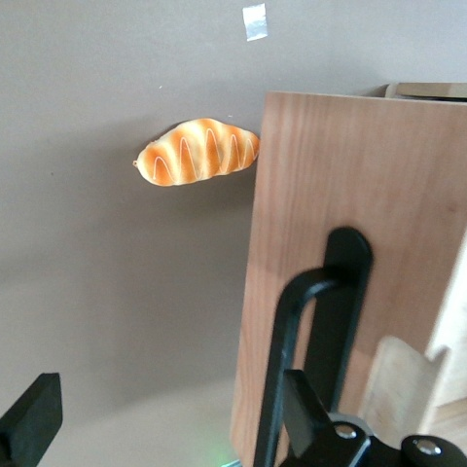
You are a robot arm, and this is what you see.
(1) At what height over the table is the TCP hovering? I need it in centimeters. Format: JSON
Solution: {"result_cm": 26.7}
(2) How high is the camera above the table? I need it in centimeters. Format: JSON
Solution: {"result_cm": 39.5}
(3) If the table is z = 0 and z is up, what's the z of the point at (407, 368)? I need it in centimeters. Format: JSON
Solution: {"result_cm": 30.1}
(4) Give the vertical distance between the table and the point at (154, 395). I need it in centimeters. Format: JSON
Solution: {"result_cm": 0.0}
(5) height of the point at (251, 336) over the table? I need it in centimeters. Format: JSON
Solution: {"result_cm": 19.0}
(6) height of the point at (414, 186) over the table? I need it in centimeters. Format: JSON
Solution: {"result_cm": 28.3}
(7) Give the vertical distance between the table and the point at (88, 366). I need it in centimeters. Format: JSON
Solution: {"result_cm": 0.0}
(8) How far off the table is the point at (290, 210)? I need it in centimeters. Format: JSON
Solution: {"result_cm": 21.0}
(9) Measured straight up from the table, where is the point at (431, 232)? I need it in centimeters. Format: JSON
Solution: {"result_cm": 29.6}
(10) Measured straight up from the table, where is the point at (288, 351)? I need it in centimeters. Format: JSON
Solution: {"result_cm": 26.9}
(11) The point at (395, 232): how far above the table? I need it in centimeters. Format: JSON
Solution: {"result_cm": 28.0}
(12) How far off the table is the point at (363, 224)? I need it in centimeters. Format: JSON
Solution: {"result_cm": 26.3}
